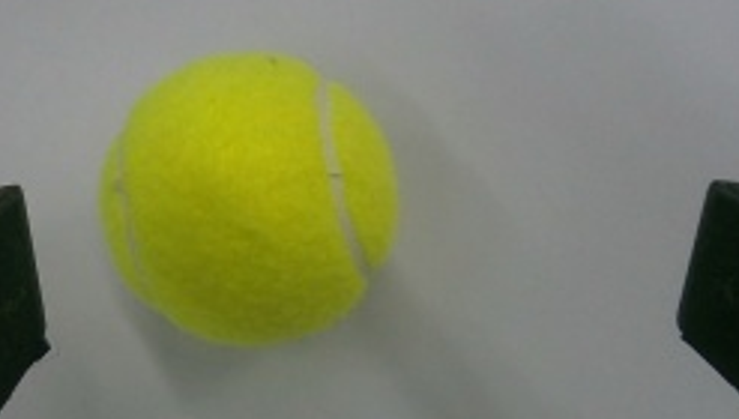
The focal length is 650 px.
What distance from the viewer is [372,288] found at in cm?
18.1

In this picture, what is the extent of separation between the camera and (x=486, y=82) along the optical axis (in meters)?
0.206

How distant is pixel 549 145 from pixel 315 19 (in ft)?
0.274

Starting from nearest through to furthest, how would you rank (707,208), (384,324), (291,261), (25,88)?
(707,208) < (291,261) < (384,324) < (25,88)

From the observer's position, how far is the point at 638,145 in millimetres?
200

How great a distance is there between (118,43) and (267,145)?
108 mm

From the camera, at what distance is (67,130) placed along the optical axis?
194mm

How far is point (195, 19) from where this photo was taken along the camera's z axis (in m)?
0.210

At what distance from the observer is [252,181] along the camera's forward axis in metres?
0.125

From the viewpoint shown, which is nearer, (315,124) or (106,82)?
(315,124)

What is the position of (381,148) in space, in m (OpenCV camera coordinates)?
(0.002, -0.014, 0.145)

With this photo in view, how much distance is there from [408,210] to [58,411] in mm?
110

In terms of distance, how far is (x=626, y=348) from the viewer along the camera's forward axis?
178 mm

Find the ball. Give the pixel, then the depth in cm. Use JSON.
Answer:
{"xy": [249, 199], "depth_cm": 12.5}

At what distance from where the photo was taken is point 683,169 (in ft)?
0.650

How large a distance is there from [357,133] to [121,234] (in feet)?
0.179

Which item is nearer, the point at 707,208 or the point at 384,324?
the point at 707,208

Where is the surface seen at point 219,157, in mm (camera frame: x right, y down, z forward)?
(-29, -10, 125)
